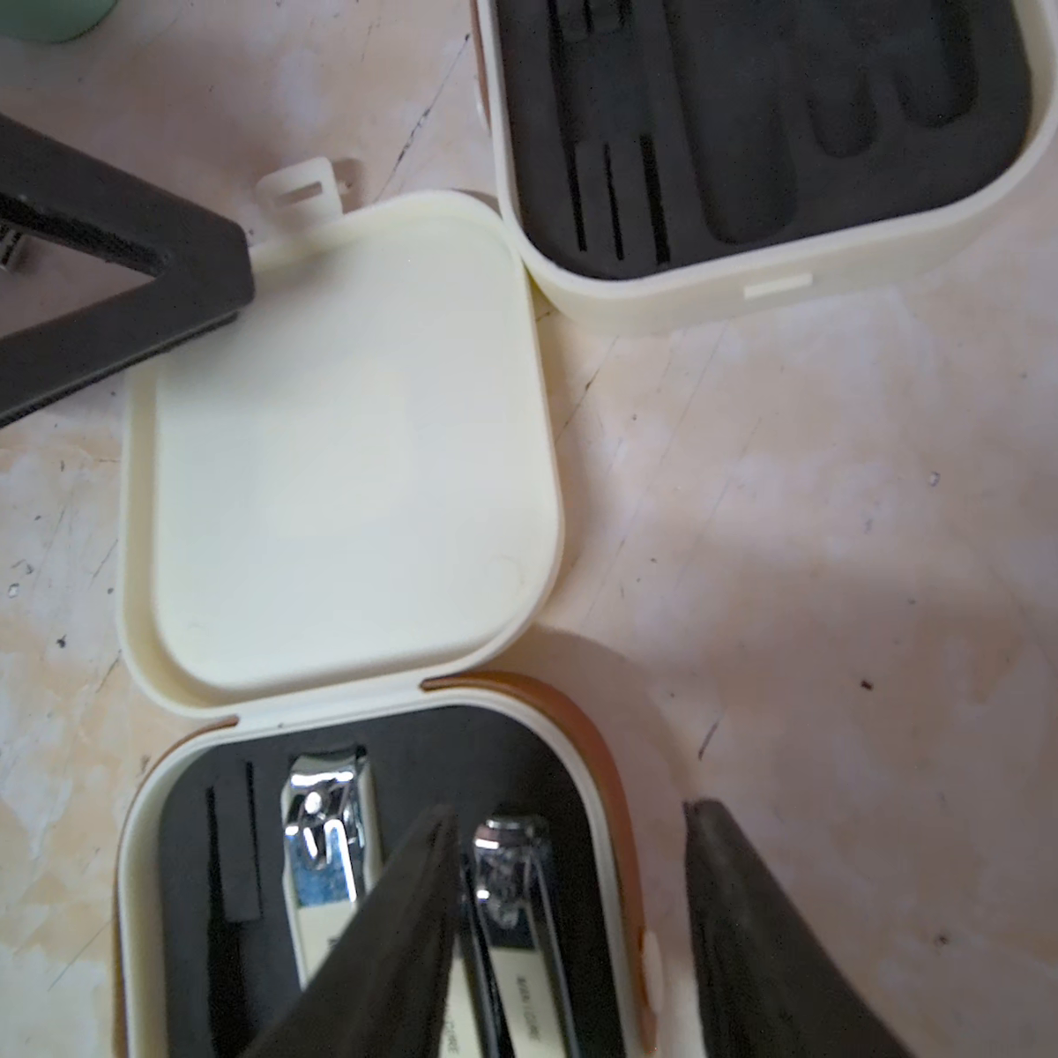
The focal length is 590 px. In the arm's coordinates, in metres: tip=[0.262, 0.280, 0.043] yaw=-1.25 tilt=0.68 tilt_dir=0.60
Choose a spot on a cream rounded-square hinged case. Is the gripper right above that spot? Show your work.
Cream rounded-square hinged case: at (339, 553)
Where the gripper would land: (586, 823)
Error right in the picture ≈ -0.060 m
Error up in the picture ≈ 0.051 m
Picture right, in the arm's axes = (cos(yaw), sin(yaw)) = (cos(-1.25), sin(-1.25)) = (0.315, -0.949)
Picture up, in the arm's axes = (-sin(yaw), cos(yaw)) = (0.949, 0.315)
Move = error right · picture right + error up · picture up = -0.060 · (0.315, -0.949) + 0.051 · (0.949, 0.315) = (0.029, 0.073) m
Target = tip + move = (0.262, 0.280) + (0.029, 0.073) = (0.291, 0.353) m
Distance to move = √(0.029² + 0.073²) = 0.079 m
Lined up (within 0.02 m)? 0.079 ≥ 0.02, so no
